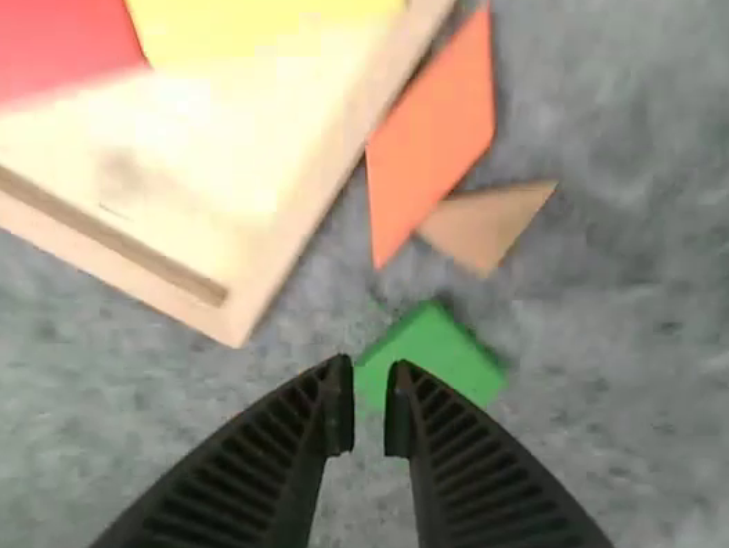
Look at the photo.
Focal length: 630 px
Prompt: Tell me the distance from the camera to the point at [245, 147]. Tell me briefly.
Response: About 175 millimeters from the camera.

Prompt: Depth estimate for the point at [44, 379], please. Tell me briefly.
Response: I'd estimate 200 millimeters.

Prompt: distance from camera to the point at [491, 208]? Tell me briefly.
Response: About 180 millimeters from the camera.

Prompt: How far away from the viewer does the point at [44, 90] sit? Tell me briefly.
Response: 169 millimeters, roughly.

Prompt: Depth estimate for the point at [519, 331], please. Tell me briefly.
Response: Close to 200 millimeters.

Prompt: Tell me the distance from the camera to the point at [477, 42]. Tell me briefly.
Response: Roughly 165 millimeters.

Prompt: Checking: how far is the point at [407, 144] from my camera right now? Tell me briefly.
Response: The depth is 174 millimeters.

